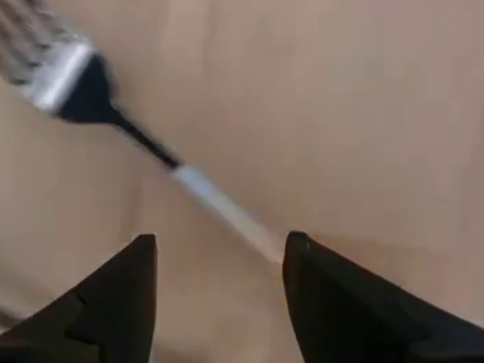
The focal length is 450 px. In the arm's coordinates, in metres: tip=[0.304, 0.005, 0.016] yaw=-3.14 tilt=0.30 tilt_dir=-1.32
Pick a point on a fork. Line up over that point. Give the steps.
Fork: pixel (41, 55)
Where the gripper would land: (225, 231)
Offset right in the picture ≈ -0.053 m
Offset up in the picture ≈ 0.050 m
Picture right, in the arm's axes = (cos(yaw), sin(yaw)) = (cos(-3.14), sin(-3.14)) = (-1.000, -0.002)
Picture up, in the arm's axes = (-sin(yaw), cos(yaw)) = (0.002, -1.000)
Move = offset right · picture right + offset up · picture up = -0.053 · (-1.000, -0.002) + 0.050 · (0.002, -1.000) = (0.053, -0.050) m
New position = tip + move = (0.304, 0.005) + (0.053, -0.050) = (0.357, -0.045) m
Length of the move = √(0.053² + (-0.050)²) = 0.073 m
Lined up already (within 0.02 m)? 0.073 ≥ 0.02, so no
